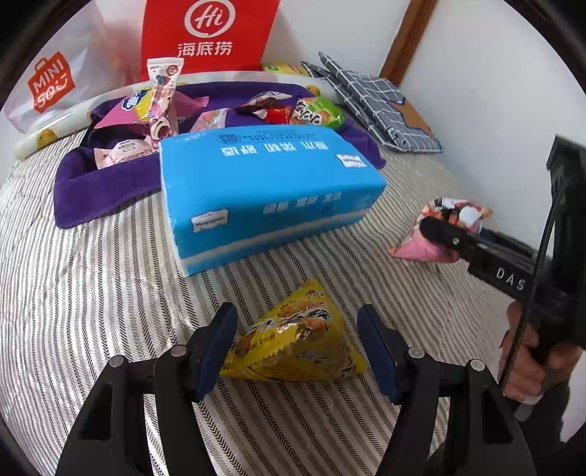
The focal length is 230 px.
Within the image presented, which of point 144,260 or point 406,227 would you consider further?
point 406,227

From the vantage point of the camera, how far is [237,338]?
121 millimetres

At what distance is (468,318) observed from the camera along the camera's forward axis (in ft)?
0.593

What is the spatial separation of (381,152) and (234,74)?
10.95 inches

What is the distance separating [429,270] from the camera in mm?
199

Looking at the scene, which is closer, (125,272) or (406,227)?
(125,272)

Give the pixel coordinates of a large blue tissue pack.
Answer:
[264,190]

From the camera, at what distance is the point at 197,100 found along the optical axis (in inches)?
7.84

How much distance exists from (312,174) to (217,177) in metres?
0.057

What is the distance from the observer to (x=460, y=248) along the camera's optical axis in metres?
0.135

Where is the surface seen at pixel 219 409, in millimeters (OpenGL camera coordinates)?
(-42, -88, -95)

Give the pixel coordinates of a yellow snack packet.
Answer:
(299,342)

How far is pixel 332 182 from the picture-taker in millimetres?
136

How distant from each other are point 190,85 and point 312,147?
0.867ft

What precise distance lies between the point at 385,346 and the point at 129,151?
0.789 feet

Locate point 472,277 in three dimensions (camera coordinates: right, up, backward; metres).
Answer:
(0.219, -0.035, -0.218)

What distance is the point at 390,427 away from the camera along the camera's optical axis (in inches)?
4.22

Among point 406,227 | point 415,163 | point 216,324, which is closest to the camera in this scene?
point 216,324

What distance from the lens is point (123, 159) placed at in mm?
143
